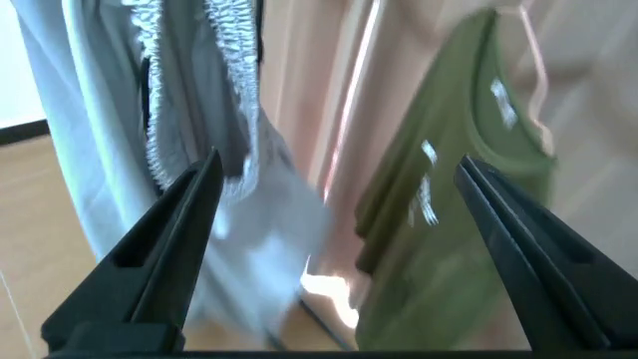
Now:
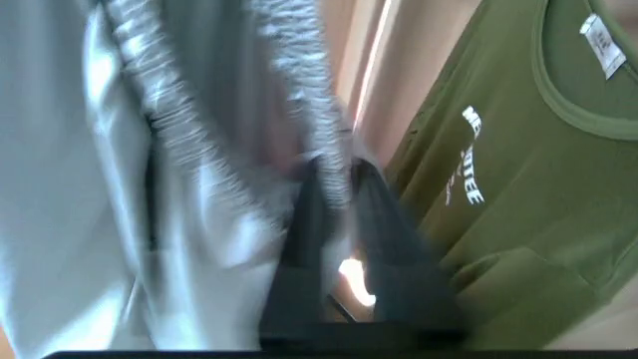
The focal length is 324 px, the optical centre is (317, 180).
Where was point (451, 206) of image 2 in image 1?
[415, 227]
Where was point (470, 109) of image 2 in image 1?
[426, 142]
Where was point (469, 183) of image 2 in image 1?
[423, 207]
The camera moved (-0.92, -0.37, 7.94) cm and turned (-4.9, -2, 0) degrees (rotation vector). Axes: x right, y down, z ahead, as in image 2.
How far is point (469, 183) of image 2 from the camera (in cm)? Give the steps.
Same point in image 1: (423, 207)
Lens distortion: small
Without the rotation = (423, 207) rotated by (4.9, 2, 0) degrees = (435, 179)
Parallax in x = 435 - 469 = -34 px
Pixels from centre = 435 - 317 = 118 px
Depth = (focal length * move right - pixels from centre * move ahead) / parallax = (324 * (-0.92) - 118 * 7.94) / (-34) = (-298.08 - 936.92) / (-34) = -1235 / (-34) = 36.3 cm
